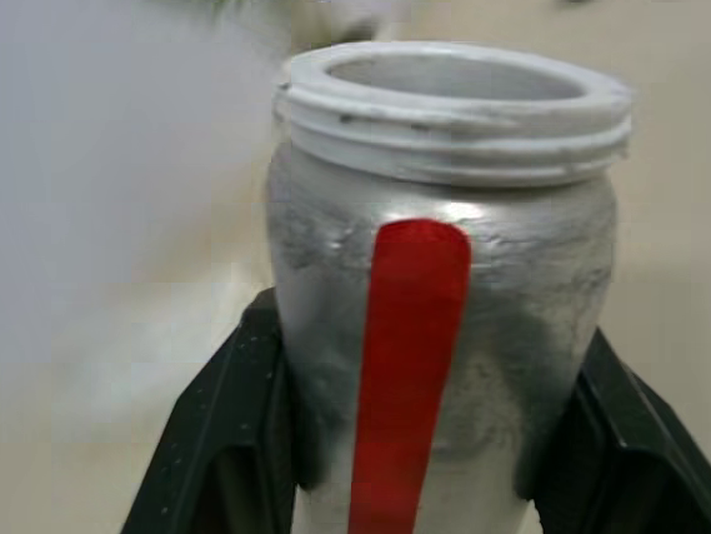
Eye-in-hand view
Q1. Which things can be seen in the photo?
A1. A container and black gripper fingers

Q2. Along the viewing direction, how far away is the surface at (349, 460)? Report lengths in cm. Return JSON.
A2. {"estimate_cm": 6.4}

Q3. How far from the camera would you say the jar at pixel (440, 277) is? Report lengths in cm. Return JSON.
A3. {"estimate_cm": 5.3}

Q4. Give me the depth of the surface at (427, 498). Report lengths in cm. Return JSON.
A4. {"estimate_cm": 6.5}

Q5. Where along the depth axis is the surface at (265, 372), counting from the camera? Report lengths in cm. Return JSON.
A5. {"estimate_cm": 6.5}

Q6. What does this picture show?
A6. A silvery container with a white threaded rim and a red stripe is held between two black gripper fingers above a blurry pale surface.

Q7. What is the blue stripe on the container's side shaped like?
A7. The stripe is red, not blue, and it is a long vertical band with a rounded top.

